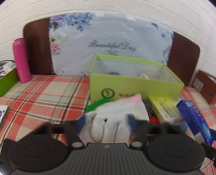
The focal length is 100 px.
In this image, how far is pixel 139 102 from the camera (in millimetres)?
206

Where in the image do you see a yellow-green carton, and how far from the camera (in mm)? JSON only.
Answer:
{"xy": [164, 107], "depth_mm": 200}

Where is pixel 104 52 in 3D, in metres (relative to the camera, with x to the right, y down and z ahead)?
(-0.009, -0.143, 0.349)

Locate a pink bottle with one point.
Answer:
(21, 60)

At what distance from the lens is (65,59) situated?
0.359 meters

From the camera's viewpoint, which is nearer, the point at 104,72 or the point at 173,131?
the point at 173,131

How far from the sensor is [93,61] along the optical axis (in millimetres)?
291

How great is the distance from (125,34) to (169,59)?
21.8 centimetres

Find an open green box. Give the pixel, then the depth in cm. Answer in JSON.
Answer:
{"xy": [133, 80], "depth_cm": 23.5}

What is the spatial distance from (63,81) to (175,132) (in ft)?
1.200

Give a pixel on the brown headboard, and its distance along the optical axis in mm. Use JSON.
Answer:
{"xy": [37, 47], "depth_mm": 322}

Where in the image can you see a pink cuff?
(135, 99)

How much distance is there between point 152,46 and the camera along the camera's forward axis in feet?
1.080

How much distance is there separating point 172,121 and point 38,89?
0.396 metres

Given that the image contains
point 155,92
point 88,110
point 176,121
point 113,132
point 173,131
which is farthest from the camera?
point 155,92

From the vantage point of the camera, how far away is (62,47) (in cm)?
32.9

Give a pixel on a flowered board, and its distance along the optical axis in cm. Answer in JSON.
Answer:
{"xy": [110, 40], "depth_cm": 32.3}

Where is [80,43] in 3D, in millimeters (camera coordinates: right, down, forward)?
(-94, -173, 326)

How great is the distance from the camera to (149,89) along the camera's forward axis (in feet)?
0.816

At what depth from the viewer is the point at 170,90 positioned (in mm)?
248

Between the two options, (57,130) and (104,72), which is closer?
(57,130)

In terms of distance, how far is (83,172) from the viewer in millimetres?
36

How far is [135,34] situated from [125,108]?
0.275 meters
